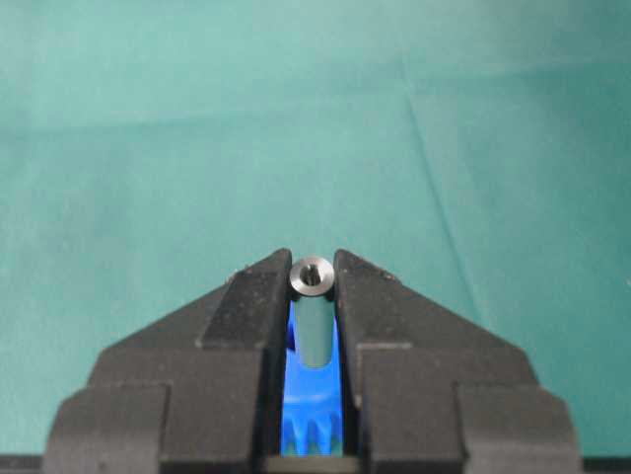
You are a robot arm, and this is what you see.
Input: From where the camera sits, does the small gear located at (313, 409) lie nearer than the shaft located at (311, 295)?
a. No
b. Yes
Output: a
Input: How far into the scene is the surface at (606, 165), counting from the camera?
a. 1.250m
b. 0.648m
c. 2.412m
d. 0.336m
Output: d
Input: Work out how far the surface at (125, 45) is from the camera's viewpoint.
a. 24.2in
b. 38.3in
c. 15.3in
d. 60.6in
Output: c
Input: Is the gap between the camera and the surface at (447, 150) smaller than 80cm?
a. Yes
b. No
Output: a
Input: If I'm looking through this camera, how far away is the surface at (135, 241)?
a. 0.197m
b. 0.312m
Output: b
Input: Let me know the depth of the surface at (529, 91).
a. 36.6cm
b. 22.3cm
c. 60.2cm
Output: a
